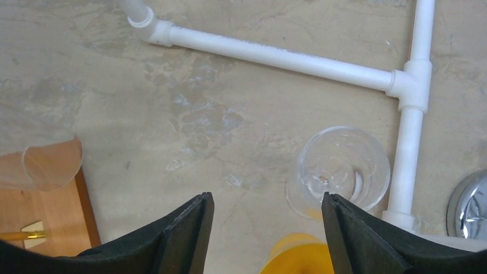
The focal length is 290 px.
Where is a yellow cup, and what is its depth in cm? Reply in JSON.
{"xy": [298, 272], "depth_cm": 20.1}
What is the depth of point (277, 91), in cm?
39.5
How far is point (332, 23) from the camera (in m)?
0.42
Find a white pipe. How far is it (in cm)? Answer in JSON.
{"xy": [337, 71], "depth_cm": 37.4}
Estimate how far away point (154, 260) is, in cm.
7.7
